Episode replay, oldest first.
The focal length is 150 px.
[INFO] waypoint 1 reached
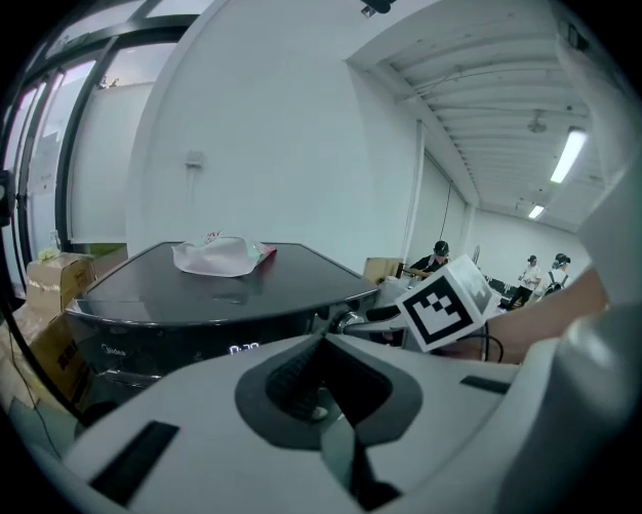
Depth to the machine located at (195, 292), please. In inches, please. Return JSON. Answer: {"result_in": 7.9}
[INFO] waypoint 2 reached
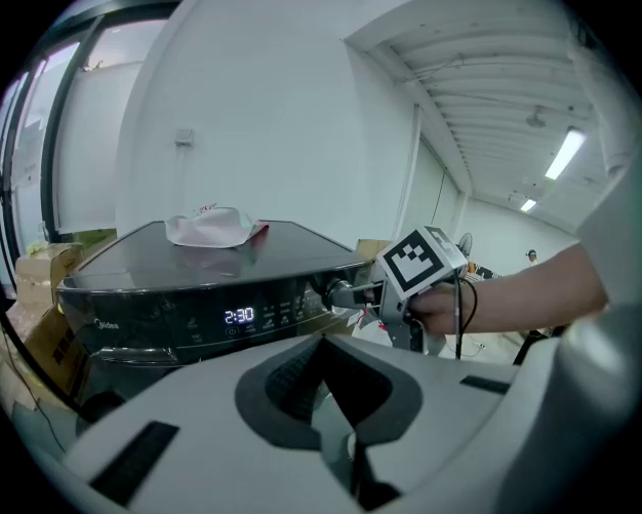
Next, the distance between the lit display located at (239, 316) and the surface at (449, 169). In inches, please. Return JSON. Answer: {"result_in": 165.8}
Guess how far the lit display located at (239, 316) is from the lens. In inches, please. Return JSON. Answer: {"result_in": 7.3}
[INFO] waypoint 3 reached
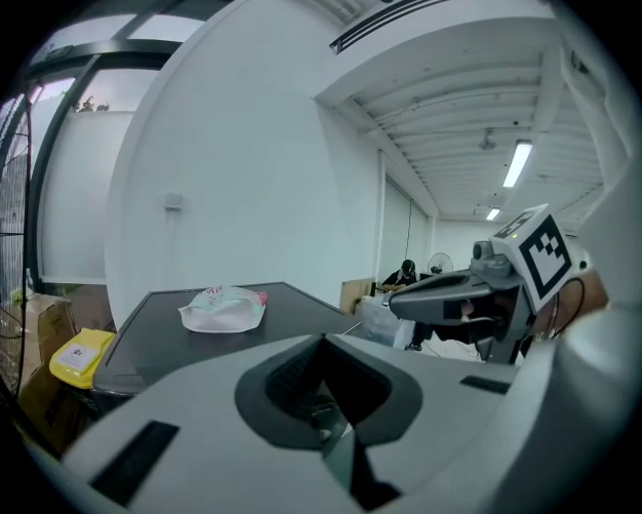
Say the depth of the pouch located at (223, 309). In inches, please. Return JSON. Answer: {"result_in": 11.2}
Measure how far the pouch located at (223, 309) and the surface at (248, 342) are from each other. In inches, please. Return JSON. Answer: {"result_in": 3.4}
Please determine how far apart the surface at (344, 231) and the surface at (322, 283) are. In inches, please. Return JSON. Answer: {"result_in": 20.8}
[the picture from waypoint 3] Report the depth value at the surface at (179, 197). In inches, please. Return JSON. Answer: {"result_in": 23.4}
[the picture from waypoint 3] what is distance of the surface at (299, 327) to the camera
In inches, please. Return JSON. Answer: {"result_in": 14.1}
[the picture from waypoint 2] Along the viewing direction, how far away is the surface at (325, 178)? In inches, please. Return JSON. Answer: {"result_in": 39.2}
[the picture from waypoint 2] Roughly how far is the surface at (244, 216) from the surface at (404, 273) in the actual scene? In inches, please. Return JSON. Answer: {"result_in": 11.0}
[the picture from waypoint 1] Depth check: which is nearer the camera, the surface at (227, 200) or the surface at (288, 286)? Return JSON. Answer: {"result": "surface at (288, 286)"}
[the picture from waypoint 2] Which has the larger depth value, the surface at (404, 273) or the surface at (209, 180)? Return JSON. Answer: {"result": "surface at (209, 180)"}
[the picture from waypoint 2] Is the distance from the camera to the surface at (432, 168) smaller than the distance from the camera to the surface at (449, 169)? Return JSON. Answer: {"result": true}
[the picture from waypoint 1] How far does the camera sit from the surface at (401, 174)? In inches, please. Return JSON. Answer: {"result_in": 53.7}
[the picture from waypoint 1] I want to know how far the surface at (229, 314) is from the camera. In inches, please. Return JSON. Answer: {"result_in": 6.8}
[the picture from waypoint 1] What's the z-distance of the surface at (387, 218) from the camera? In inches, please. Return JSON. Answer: {"result_in": 55.1}
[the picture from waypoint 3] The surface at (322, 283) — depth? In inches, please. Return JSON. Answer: {"result_in": 52.3}
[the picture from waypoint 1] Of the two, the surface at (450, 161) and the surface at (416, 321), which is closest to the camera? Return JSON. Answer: {"result": "surface at (416, 321)"}
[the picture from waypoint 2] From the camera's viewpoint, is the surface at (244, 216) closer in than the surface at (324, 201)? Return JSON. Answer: {"result": true}
